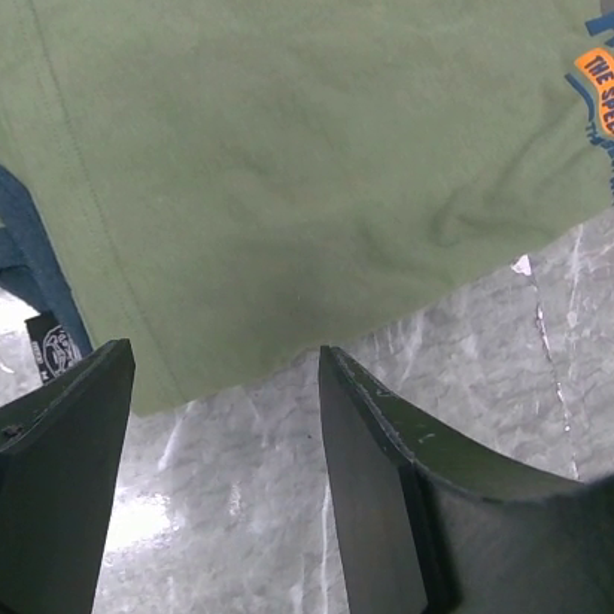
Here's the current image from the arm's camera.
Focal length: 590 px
How far ahead of your fingertips is the olive shirt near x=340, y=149, counting only the way the gripper faces?
Around 13.0 cm.
Which way should I jog the tool to line it up with the olive shirt, left or right?
Right.
